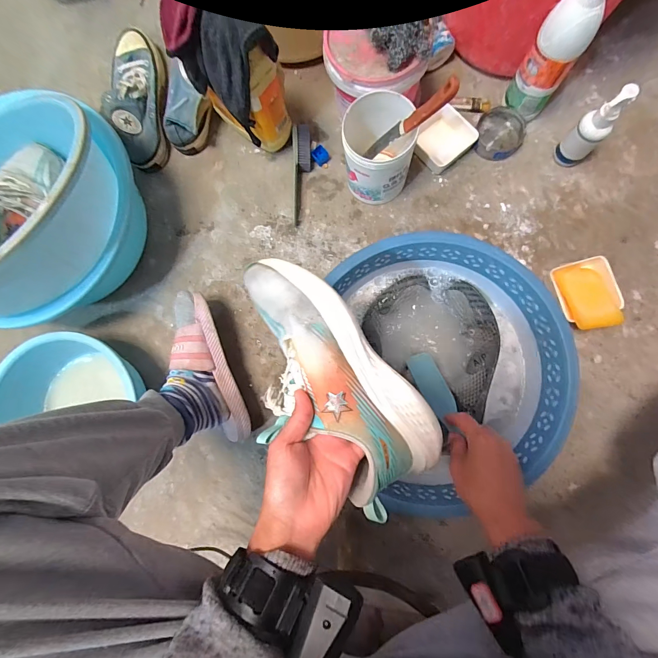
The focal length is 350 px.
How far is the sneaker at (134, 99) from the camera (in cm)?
62.9
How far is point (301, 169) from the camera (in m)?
0.594
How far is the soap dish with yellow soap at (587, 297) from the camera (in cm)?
54.5
